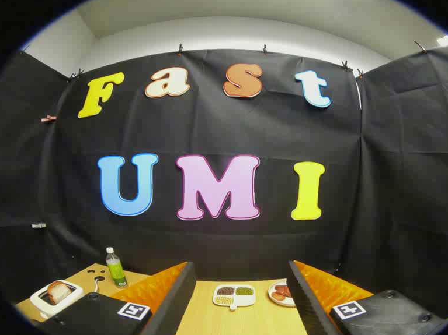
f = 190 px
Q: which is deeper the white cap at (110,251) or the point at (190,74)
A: My answer is the point at (190,74).
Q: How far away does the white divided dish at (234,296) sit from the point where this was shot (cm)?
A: Approximately 54.8 cm.
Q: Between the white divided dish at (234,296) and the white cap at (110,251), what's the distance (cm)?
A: Around 52.5 cm, point to point.
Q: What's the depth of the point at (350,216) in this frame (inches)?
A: Roughly 31.1 in.
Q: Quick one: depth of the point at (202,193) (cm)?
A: Roughly 80.4 cm.
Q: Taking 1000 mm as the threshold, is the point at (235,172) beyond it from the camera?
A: no
